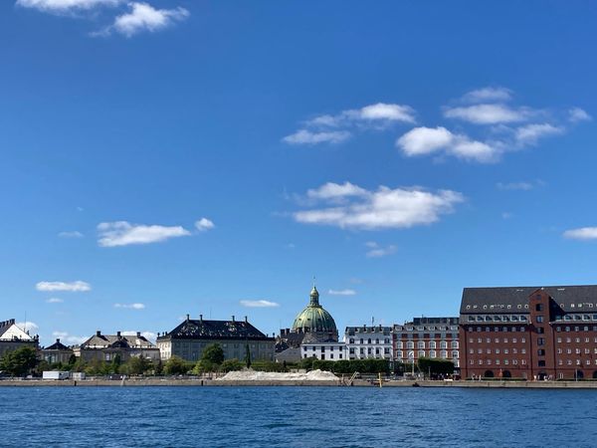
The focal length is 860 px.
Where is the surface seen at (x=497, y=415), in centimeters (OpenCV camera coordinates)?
(1719, 1650, 7419)

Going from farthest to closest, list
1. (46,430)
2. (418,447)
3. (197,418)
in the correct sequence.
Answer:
(197,418), (46,430), (418,447)

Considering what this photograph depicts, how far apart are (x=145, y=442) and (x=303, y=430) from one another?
477 inches

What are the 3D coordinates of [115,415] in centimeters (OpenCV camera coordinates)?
(-1595, 1674, 7525)

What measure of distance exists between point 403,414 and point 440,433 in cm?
1655

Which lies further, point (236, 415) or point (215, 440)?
point (236, 415)

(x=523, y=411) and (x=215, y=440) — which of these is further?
(x=523, y=411)

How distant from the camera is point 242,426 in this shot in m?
65.1

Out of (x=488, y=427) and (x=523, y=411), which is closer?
(x=488, y=427)

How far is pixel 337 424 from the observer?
65.1m

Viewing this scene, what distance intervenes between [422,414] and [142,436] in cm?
2763

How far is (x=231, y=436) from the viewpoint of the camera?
5819 centimetres

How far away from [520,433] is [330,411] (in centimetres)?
2307

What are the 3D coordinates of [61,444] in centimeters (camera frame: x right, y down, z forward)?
(-1452, 1348, 5269)

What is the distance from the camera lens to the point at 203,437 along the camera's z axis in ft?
188

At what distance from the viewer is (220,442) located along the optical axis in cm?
5434

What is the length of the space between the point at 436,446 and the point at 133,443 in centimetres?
1845

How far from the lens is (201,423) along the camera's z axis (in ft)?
222

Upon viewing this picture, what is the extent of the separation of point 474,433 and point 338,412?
67.1 feet

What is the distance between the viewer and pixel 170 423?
67.5 metres

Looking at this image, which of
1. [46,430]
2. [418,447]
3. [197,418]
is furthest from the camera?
[197,418]

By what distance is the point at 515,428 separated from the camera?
62.8m

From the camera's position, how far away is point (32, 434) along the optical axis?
2318 inches
